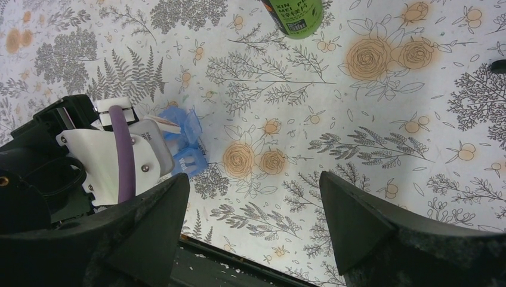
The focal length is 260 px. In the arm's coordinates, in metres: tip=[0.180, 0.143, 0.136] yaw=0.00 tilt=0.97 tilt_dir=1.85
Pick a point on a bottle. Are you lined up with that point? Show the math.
Bottle: at (296, 14)
Going straight down, the gripper lands at: (303, 168)
Offset right in the image ~ 0.007 m (as if seen from straight overhead; perspective puts the point's pixel left of the landing spot)
Offset up in the image ~ 0.138 m
Image right, in the arm's axes = (cos(yaw), sin(yaw)) = (cos(0.00), sin(0.00)) = (1.000, 0.000)
Image up, in the arm's axes = (-sin(yaw), cos(yaw)) = (0.000, 1.000)
Move = offset right * image right + offset up * image up = 0.007 * (1.000, 0.000) + 0.138 * (0.000, 1.000) = (0.007, 0.138) m
Target = tip + move = (0.180, 0.143) + (0.007, 0.138) = (0.187, 0.281) m
Length of the move = sqrt(0.007**2 + 0.138**2) = 0.138 m
Lined up (within 0.02 m)? 0.138 >= 0.02, so no
